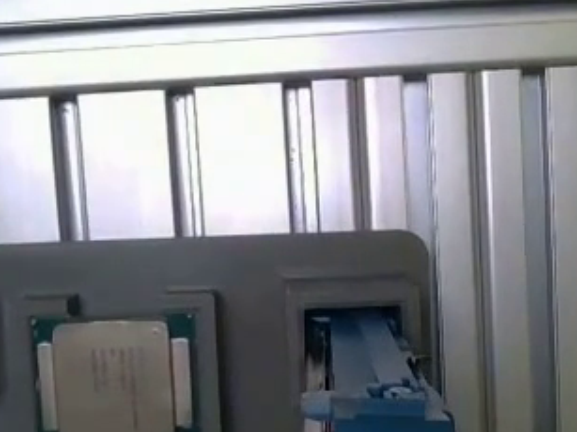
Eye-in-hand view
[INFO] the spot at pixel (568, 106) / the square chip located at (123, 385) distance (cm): 17.8
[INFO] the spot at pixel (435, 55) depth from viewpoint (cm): 25.8
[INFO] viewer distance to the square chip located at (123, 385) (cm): 23.7
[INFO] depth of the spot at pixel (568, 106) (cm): 25.9
